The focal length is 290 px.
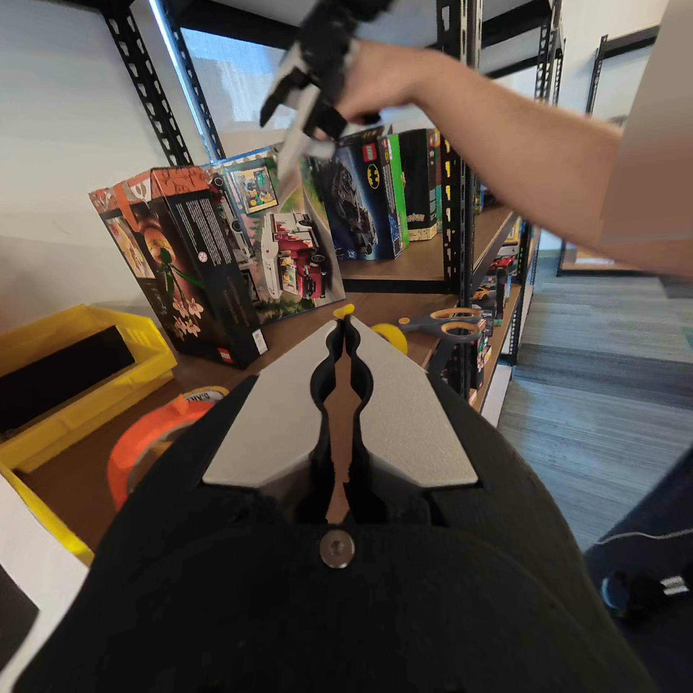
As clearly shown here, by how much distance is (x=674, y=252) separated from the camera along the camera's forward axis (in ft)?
0.798

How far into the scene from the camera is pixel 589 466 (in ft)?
4.494

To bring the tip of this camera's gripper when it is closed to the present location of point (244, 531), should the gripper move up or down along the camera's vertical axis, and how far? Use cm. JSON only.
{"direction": "down", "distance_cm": 4.8}

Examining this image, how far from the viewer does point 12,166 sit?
1.532 feet

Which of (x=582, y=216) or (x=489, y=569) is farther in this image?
(x=582, y=216)

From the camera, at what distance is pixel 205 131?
696mm

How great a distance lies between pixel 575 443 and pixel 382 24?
1.943 meters

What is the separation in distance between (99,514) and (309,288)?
422mm

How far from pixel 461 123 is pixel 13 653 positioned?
0.475 meters

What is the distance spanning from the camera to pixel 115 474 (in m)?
0.199

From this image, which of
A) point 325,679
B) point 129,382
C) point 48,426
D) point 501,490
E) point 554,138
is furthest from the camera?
point 129,382

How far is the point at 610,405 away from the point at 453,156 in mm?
1902

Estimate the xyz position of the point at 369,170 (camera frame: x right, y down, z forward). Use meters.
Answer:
(0.050, -0.390, 0.643)

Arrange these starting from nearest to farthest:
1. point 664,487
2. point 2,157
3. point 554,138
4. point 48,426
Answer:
point 664,487 → point 554,138 → point 48,426 → point 2,157

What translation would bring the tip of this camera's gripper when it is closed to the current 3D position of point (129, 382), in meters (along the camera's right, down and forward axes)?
(-0.290, 0.062, 0.236)

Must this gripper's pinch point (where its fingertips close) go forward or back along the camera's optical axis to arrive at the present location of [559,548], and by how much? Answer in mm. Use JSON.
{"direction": "back", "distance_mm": 99}

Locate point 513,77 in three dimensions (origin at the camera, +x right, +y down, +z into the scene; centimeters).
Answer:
(144.9, -233.0, 251.7)

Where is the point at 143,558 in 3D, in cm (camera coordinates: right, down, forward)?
(-3.7, 3.8, 5.2)

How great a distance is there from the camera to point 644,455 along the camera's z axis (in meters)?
1.357

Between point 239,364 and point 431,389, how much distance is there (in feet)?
1.259

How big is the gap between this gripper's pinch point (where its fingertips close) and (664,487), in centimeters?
26.6

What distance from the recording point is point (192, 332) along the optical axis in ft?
1.483

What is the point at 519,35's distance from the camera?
1173 millimetres

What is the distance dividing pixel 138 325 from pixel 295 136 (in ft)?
1.131

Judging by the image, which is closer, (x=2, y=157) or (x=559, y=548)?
(x=559, y=548)

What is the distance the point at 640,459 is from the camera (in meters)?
1.347

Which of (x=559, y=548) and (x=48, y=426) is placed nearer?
(x=559, y=548)
